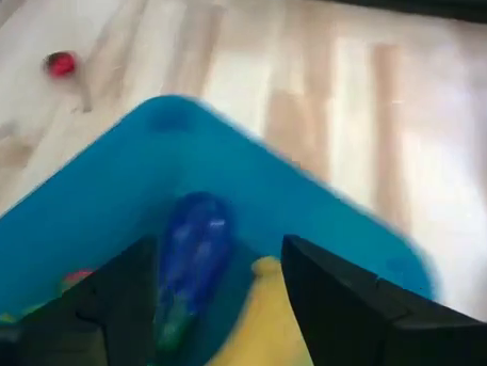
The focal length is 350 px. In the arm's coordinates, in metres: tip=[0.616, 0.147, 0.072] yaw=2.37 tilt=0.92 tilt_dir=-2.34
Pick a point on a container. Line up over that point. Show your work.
Container: at (285, 202)
Spot straight below the gripper: (219, 300)
Gap right in the picture ≈ 0.025 m
Gap up in the picture ≈ 0.027 m
Picture right, in the arm's axes = (cos(yaw), sin(yaw)) = (cos(2.37), sin(2.37)) = (-0.717, 0.697)
Picture up, in the arm's axes = (-sin(yaw), cos(yaw)) = (-0.697, -0.717)
Move = gap right × picture right + gap up × picture up = 0.025 × (-0.717, 0.697) + 0.027 × (-0.697, -0.717) = (-0.037, -0.002) m
Goal = tip + move = (0.616, 0.147) + (-0.037, -0.002) = (0.579, 0.145) m
Distance to move = √((-0.037)² + (-0.002)²) = 0.037 m
Lined up before the move (within 0.02 m)? 0.037 ≥ 0.02, so no
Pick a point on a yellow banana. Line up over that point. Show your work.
Yellow banana: at (268, 318)
Spot straight below the gripper: (219, 300)
Gap right in the picture ≈ 0.018 m
Gap up in the picture ≈ -0.012 m
Picture right, in the arm's axes = (cos(yaw), sin(yaw)) = (cos(2.37), sin(2.37)) = (-0.717, 0.697)
Picture up, in the arm's axes = (-sin(yaw), cos(yaw)) = (-0.697, -0.717)
Move = gap right × picture right + gap up × picture up = 0.018 × (-0.717, 0.697) + (-0.012) × (-0.697, -0.717) = (-0.005, 0.021) m
Goal = tip + move = (0.616, 0.147) + (-0.005, 0.021) = (0.611, 0.168) m
Distance to move = √((-0.005)² + 0.021²) = 0.022 m
Lined up before the move (within 0.02 m)? 0.022 ≥ 0.02, so no
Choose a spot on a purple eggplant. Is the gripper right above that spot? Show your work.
Purple eggplant: at (193, 250)
Spot straight below the gripper: (219, 300)
Gap right in the picture ≈ -0.012 m
Gap up in the picture ≈ 0.014 m
Picture right, in the arm's axes = (cos(yaw), sin(yaw)) = (cos(2.37), sin(2.37)) = (-0.717, 0.697)
Picture up, in the arm's axes = (-sin(yaw), cos(yaw)) = (-0.697, -0.717)
Move = gap right × picture right + gap up × picture up = -0.012 × (-0.717, 0.697) + 0.014 × (-0.697, -0.717) = (-0.001, -0.018) m
Goal = tip + move = (0.616, 0.147) + (-0.001, -0.018) = (0.615, 0.129) m
Distance to move = √((-0.001)² + (-0.018)²) = 0.018 m
Lined up (within 0.02 m)? 0.018 < 0.02, so yes
